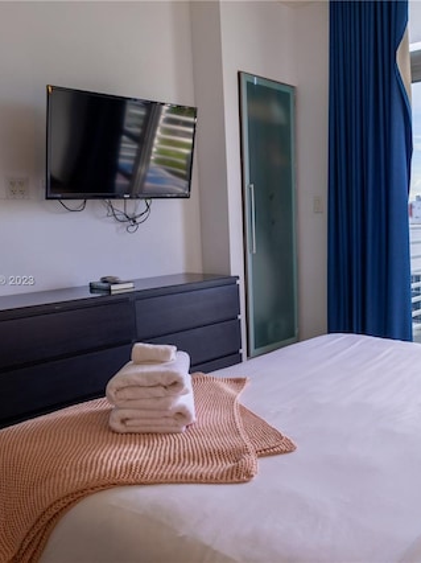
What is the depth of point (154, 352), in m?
1.604
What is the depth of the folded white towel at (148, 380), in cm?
147.1
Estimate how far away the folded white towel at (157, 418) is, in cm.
144.7
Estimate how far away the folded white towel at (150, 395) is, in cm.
145.7
